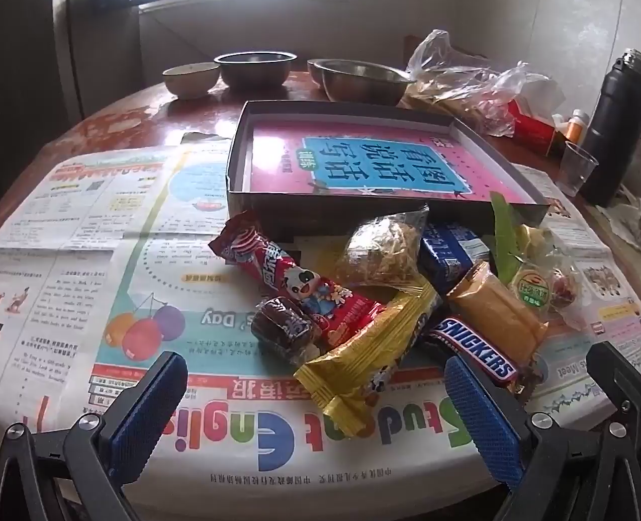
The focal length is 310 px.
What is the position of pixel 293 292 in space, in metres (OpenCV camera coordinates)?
(-0.015, 0.018, 0.172)

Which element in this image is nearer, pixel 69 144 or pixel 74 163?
pixel 74 163

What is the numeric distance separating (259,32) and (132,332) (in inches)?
54.76

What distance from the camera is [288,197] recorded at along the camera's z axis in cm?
20.5

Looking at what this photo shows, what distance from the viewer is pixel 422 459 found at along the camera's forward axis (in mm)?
127

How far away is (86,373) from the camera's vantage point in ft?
0.445

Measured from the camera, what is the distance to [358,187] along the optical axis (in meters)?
0.274

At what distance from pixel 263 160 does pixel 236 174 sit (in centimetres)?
5.2

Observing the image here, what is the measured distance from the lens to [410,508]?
11.8 cm

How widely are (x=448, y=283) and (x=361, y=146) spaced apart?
212 millimetres

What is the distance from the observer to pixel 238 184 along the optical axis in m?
0.246

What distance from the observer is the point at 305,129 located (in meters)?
0.363

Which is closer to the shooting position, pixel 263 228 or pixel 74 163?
pixel 263 228

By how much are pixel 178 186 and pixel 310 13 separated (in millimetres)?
1273

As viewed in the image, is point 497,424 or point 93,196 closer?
point 497,424

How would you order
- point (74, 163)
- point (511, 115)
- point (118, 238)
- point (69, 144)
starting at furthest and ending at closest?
point (511, 115) → point (69, 144) → point (74, 163) → point (118, 238)

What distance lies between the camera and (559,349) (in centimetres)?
17.8

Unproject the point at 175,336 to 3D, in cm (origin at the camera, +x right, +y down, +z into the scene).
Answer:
(-8.5, 4.4, 16.5)

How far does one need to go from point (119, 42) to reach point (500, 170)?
4.233 feet

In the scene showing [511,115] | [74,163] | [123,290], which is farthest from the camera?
[511,115]

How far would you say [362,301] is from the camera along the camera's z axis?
172 mm

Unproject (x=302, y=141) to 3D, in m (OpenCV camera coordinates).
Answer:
(-0.020, -0.136, 0.337)

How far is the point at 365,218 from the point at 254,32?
1.320 meters
